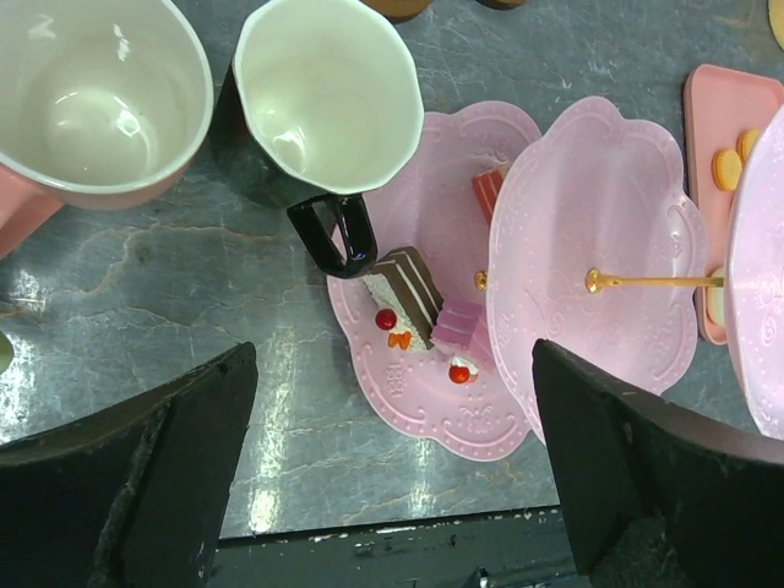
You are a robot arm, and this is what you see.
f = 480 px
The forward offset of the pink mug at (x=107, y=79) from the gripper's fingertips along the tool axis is 153 mm.
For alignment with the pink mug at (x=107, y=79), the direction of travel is left.
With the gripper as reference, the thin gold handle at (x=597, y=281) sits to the right.
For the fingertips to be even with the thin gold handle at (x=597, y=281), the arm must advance 108 mm.
